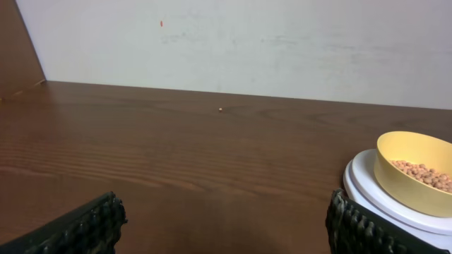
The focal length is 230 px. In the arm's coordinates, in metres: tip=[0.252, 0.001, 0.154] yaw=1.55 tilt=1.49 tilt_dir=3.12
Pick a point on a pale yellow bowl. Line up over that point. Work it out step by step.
Pale yellow bowl: at (418, 148)
Spot straight below the gripper: below the picture
Gap right in the picture ≈ 0.265 m
Gap up in the picture ≈ 0.191 m
Picture right, in the arm's axes = (cos(yaw), sin(yaw)) = (cos(1.55), sin(1.55)) = (0.021, 1.000)
Picture up, in the arm's axes = (-sin(yaw), cos(yaw)) = (-1.000, 0.021)
Move = gap right × picture right + gap up × picture up = 0.265 × (0.021, 1.000) + 0.191 × (-1.000, 0.021) = (-0.185, 0.269) m
Goal = tip + move = (0.252, 0.001) + (-0.185, 0.269) = (0.067, 0.270) m
Distance to move = √((-0.185)² + 0.269²) = 0.326 m
Lined up before moving (within 0.02 m)? 0.326 ≥ 0.02, so no
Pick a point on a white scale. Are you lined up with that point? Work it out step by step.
White scale: at (431, 228)
Spot straight below the gripper: below the picture
Gap right in the picture ≈ 0.224 m
Gap up in the picture ≈ 0.092 m
Picture right, in the arm's axes = (cos(yaw), sin(yaw)) = (cos(1.55), sin(1.55)) = (0.021, 1.000)
Picture up, in the arm's axes = (-sin(yaw), cos(yaw)) = (-1.000, 0.021)
Move = gap right × picture right + gap up × picture up = 0.224 × (0.021, 1.000) + 0.092 × (-1.000, 0.021) = (-0.087, 0.226) m
Goal = tip + move = (0.252, 0.001) + (-0.087, 0.226) = (0.165, 0.227) m
Distance to move = √((-0.087)² + 0.226²) = 0.242 m
Lined up (within 0.02 m)? 0.242 ≥ 0.02, so no
